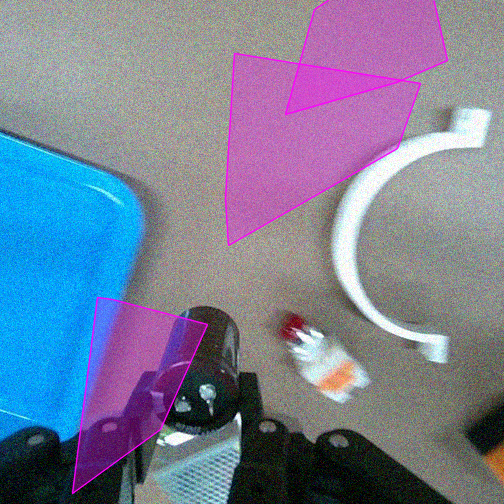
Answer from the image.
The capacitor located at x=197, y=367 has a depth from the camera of 0.131 m.
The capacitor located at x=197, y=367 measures 0.028 m across.
